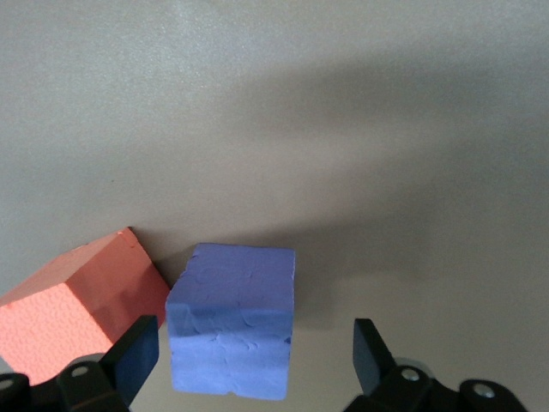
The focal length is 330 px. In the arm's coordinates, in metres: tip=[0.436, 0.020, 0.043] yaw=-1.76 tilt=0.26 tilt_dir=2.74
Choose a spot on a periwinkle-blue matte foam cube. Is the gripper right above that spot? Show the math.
Periwinkle-blue matte foam cube: pixel (229, 305)
Where the gripper would land: (256, 335)
Offset right in the image: about -0.011 m
Offset up in the image: about 0.020 m
Image right, in the arm's axes = (cos(yaw), sin(yaw)) = (cos(-1.76), sin(-1.76)) = (-0.188, -0.982)
Image up, in the arm's axes = (-sin(yaw), cos(yaw)) = (0.982, -0.188)
Move = offset right * image right + offset up * image up = -0.011 * (-0.188, -0.982) + 0.020 * (0.982, -0.188) = (0.022, 0.007) m
New position = tip + move = (0.436, 0.020) + (0.022, 0.007) = (0.458, 0.027) m
Length of the move = sqrt(0.022^2 + 0.007^2) = 0.023 m
Lined up (within 0.02 m)? 0.023 >= 0.02, so no
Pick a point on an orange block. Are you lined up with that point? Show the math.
Orange block: pixel (67, 313)
Where the gripper would land: (256, 335)
Offset right in the image: about -0.087 m
Offset up in the image: about 0.018 m
Image right, in the arm's axes = (cos(yaw), sin(yaw)) = (cos(-1.76), sin(-1.76)) = (-0.188, -0.982)
Image up, in the arm's axes = (-sin(yaw), cos(yaw)) = (0.982, -0.188)
Move = offset right * image right + offset up * image up = -0.087 * (-0.188, -0.982) + 0.018 * (0.982, -0.188) = (0.034, 0.082) m
New position = tip + move = (0.436, 0.020) + (0.034, 0.082) = (0.470, 0.102) m
Length of the move = sqrt(0.034^2 + 0.082^2) = 0.089 m
Lined up (within 0.02 m)? 0.089 >= 0.02, so no
